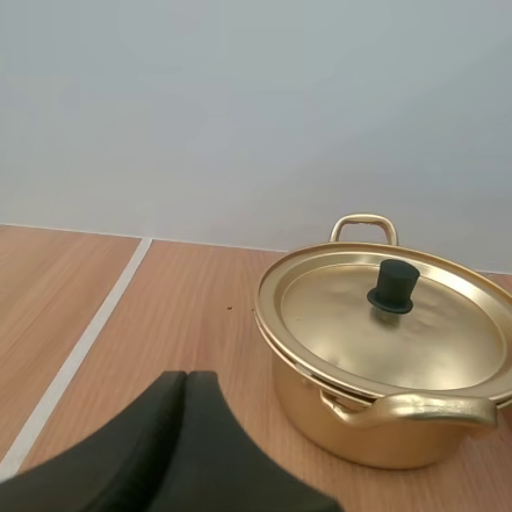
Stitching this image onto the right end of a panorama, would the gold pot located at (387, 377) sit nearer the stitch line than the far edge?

no

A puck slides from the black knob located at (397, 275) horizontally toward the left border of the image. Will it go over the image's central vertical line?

yes

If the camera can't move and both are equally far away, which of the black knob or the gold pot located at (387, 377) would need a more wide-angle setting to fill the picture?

the gold pot

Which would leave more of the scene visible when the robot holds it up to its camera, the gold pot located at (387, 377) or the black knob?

the black knob

